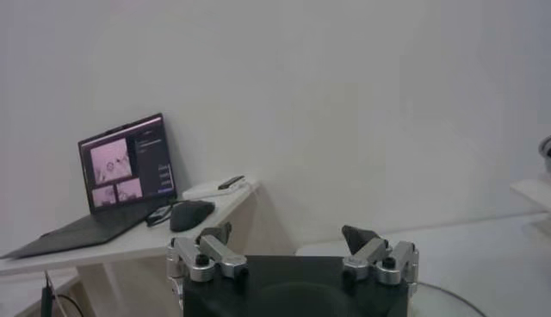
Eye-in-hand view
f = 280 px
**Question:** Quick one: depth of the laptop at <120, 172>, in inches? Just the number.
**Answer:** 35.1

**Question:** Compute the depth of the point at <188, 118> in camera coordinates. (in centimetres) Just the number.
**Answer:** 81.9

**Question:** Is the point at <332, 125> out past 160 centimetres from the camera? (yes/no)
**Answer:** No

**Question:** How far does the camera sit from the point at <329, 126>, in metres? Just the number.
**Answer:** 0.696

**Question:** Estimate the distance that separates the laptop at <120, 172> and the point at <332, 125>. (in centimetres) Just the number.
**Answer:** 67.4

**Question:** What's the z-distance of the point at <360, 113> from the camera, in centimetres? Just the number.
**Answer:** 66.8

